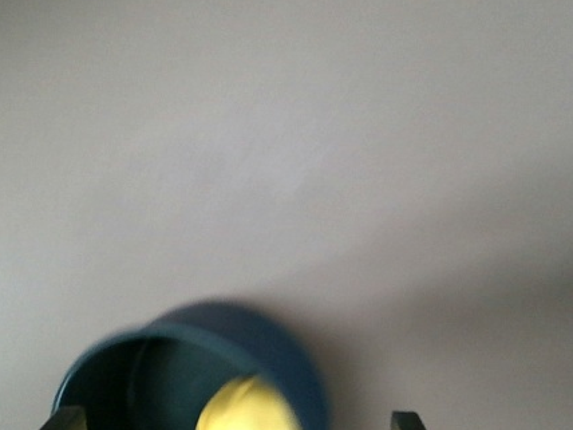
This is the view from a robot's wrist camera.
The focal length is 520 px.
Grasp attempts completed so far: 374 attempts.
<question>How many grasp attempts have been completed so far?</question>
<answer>374 attempts</answer>
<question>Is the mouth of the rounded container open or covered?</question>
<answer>Open</answer>
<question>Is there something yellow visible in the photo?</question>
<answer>Yes, a yellow object is visible near the bottom edge of the photo.</answer>
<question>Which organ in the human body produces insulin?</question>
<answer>The pancreas</answer>
<question>How much distance separates the camera from pixel (50, 284) in mm?</question>
<answer>410 millimeters.</answer>
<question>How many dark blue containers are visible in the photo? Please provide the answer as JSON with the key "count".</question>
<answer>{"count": 1}</answer>
